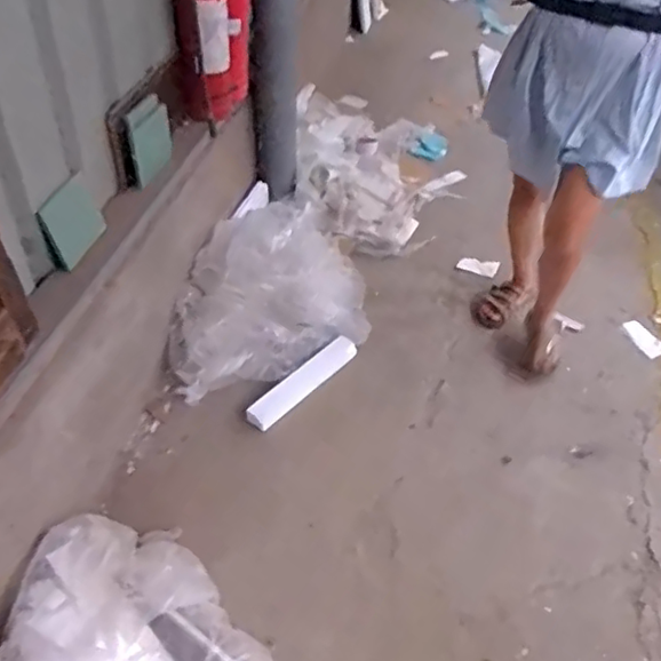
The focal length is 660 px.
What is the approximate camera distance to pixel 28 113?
1.278 m

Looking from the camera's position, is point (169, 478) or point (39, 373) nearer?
point (39, 373)

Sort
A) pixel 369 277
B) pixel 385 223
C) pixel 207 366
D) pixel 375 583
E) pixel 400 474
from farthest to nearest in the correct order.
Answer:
pixel 385 223 → pixel 369 277 → pixel 207 366 → pixel 400 474 → pixel 375 583

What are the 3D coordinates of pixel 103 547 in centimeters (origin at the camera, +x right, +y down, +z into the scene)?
(-46.0, 44.0, 132.0)

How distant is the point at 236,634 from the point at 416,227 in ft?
5.109

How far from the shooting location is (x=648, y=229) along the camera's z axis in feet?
7.935

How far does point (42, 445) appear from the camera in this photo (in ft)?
4.361

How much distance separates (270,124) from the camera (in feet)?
7.393

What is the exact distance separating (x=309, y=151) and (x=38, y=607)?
180.8 cm

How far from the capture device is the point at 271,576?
1.453 m

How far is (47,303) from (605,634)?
1335 mm

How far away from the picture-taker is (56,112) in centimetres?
133.6

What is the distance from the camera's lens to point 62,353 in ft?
4.388

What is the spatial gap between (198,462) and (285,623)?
493mm

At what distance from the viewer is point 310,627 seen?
134.5cm

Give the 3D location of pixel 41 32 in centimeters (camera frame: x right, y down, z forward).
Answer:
(-50.9, -52.3, 120.3)

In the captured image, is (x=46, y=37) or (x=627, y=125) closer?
(x=46, y=37)

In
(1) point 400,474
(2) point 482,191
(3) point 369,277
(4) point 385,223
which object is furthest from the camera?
(2) point 482,191

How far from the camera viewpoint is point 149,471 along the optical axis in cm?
166.5

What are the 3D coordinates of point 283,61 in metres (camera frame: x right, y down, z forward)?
(-0.149, -0.846, 2.135)

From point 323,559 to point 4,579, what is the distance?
646 millimetres

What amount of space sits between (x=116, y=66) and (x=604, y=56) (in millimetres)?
1032

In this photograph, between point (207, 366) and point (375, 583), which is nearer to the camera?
point (375, 583)
